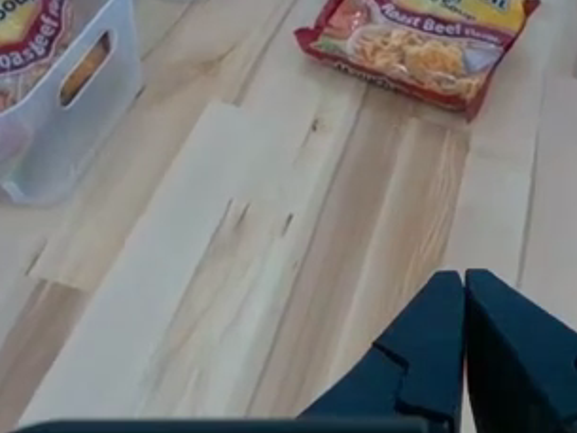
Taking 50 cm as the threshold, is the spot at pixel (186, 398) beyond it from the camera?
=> nope
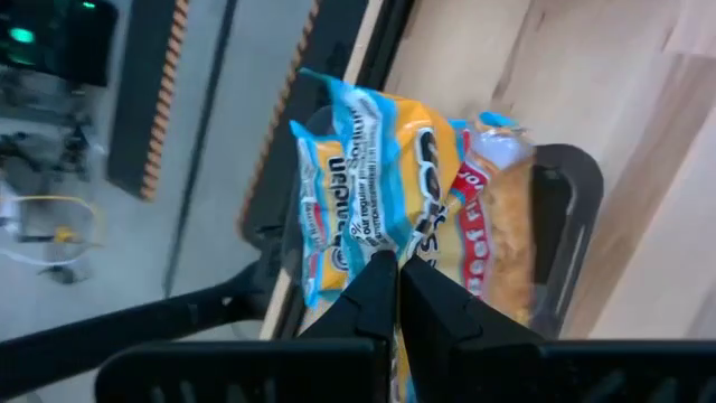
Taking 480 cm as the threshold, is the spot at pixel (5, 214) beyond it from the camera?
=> nope
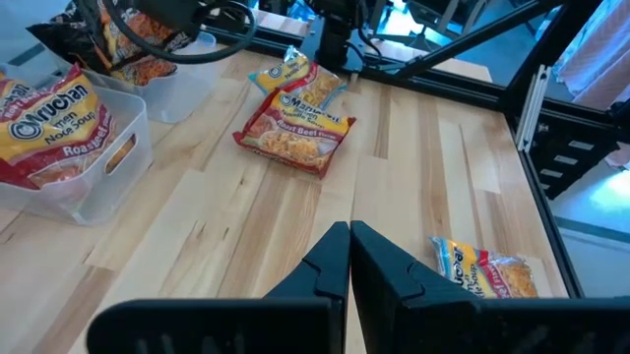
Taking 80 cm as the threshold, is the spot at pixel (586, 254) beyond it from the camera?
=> yep
